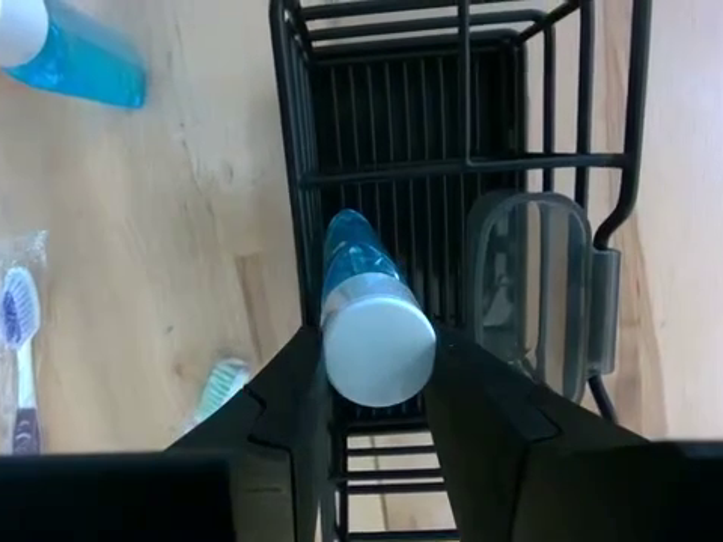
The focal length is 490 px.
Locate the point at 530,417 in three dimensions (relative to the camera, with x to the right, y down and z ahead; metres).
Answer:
(0.023, 0.020, 0.067)

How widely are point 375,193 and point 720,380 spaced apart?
0.197 m

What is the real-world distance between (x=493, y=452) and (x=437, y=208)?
0.137m

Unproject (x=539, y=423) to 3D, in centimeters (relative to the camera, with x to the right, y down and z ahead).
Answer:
(2.3, 2.0, 6.6)

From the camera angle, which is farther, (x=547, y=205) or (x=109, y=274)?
(x=109, y=274)

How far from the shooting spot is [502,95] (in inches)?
7.55

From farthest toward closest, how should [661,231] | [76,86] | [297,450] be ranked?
[661,231]
[76,86]
[297,450]

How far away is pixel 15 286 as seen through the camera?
0.190 m

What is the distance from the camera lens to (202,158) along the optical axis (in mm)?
188

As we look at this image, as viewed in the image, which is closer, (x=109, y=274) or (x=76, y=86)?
(x=76, y=86)

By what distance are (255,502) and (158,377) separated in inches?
7.49

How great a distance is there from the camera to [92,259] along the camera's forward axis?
19.3 cm

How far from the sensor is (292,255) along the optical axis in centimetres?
20.1

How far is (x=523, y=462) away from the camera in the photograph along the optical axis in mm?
63

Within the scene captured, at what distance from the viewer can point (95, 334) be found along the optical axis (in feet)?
0.662

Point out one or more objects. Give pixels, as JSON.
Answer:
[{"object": "black wire holder", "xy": [463, 157]}]

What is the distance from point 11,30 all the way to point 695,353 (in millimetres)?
288

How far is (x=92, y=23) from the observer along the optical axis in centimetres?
15.9
